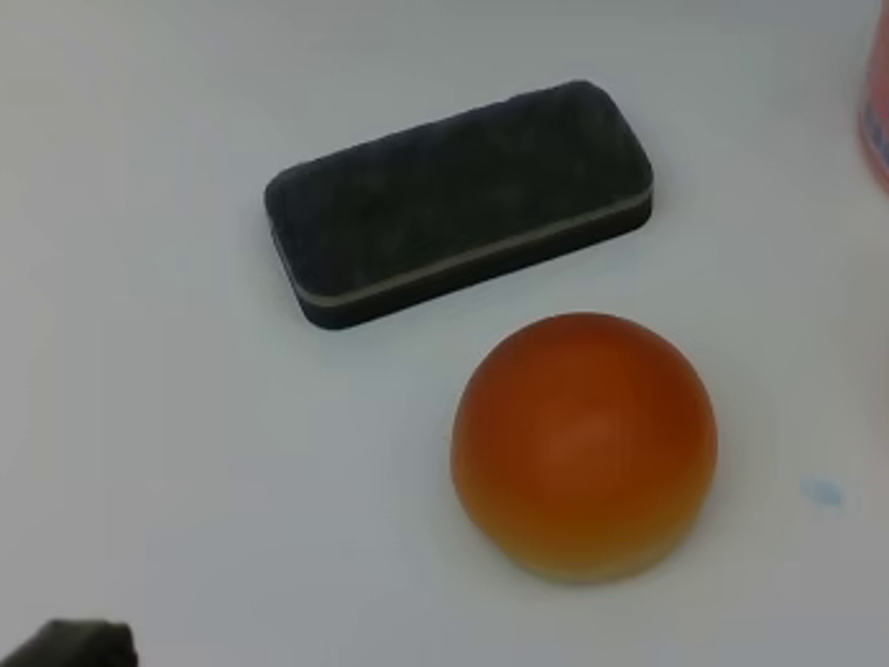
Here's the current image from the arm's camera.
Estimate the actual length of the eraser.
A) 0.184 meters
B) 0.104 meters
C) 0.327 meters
B
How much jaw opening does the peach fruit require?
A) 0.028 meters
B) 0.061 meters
B
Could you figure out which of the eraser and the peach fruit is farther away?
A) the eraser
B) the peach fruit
A
